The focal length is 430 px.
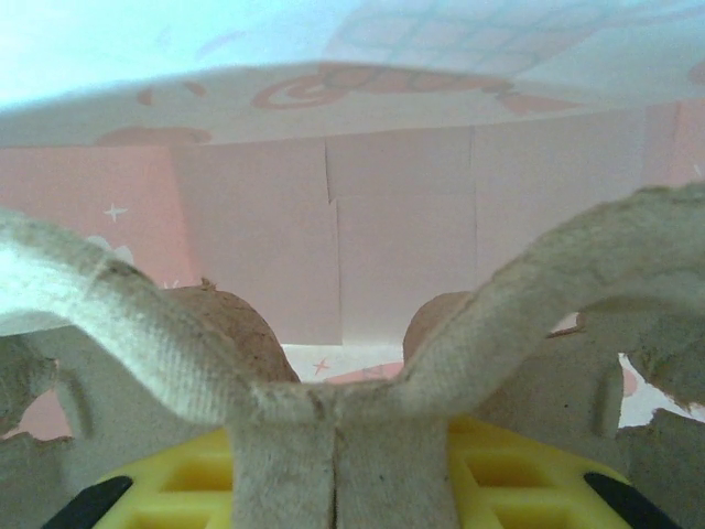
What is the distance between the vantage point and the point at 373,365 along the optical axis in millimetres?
220

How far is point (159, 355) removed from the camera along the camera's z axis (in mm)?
61

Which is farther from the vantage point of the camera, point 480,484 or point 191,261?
point 191,261

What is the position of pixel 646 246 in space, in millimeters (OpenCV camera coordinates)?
(45, -3, 64)

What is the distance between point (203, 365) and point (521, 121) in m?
0.159

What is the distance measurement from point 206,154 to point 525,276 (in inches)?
6.61

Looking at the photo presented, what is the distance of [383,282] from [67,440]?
0.135 m

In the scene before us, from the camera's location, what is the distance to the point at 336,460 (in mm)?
61

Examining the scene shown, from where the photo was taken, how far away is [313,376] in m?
0.228

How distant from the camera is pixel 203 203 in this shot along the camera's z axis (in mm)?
203

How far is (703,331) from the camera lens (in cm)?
9.5

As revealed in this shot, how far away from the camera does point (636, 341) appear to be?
0.331ft

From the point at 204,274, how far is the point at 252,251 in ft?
0.096

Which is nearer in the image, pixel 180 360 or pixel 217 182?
pixel 180 360

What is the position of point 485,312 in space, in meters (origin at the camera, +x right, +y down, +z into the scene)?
(0.020, 0.007, 0.063)

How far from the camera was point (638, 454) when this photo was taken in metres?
0.105

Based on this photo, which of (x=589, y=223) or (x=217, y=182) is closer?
(x=589, y=223)

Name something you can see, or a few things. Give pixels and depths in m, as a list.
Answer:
- pulp cup carrier (331,419): 0.063 m
